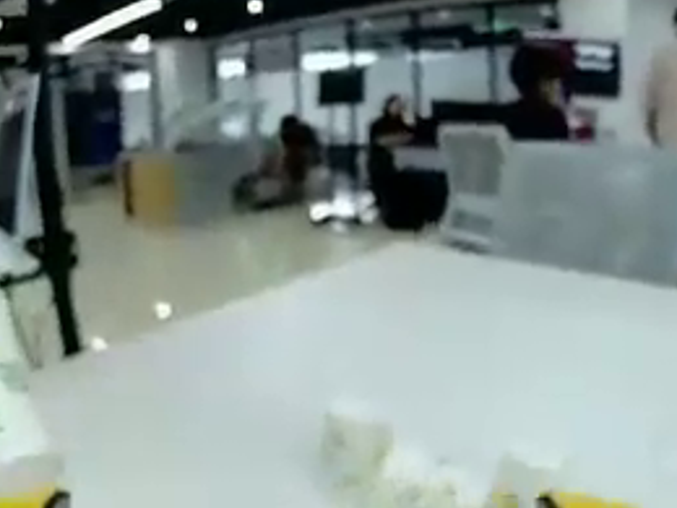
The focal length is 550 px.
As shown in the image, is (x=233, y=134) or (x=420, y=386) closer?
(x=420, y=386)

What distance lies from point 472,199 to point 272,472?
2.068 m

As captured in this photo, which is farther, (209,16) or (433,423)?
(209,16)

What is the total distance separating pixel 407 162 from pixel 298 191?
4.109ft

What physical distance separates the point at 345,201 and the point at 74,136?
295.1 cm

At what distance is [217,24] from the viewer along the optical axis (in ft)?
17.853

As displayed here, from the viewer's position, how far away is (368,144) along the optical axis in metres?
5.188

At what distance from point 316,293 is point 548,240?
533 millimetres

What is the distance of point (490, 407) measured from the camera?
1.932 feet

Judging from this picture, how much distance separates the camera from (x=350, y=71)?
4.815m

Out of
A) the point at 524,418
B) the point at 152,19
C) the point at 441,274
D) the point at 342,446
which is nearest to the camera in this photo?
the point at 342,446

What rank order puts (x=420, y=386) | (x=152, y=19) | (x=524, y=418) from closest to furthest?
(x=524, y=418) → (x=420, y=386) → (x=152, y=19)

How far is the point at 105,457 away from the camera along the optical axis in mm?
492

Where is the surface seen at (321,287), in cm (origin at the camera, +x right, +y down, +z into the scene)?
(-3.1, 6.3, 102.1)

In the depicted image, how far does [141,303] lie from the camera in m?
3.291

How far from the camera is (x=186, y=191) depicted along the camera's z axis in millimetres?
5150

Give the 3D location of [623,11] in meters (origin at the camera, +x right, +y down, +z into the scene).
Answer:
(2.637, -2.190, 4.224)

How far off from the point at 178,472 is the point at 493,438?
0.312 m

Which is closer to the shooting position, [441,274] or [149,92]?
[441,274]

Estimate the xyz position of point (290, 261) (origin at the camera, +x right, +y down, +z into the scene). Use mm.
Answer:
(-353, 58, 4074)

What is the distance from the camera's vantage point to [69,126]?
5.265 meters

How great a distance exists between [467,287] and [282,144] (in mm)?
4629

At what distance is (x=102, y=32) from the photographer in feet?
16.899
